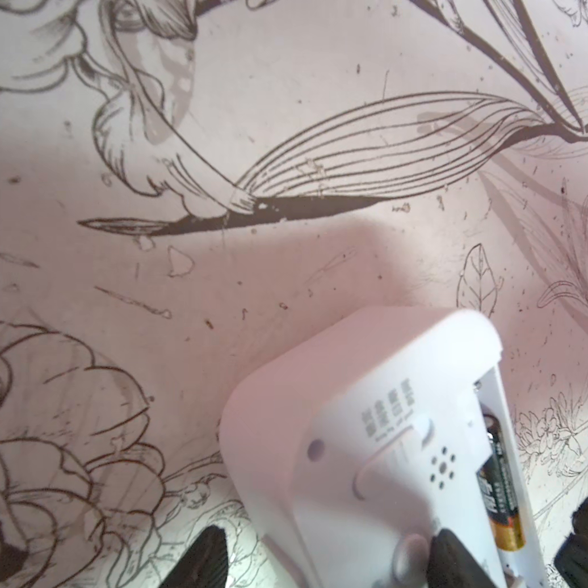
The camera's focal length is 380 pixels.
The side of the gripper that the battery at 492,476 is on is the right.
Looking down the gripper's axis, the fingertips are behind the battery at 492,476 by 25 mm.
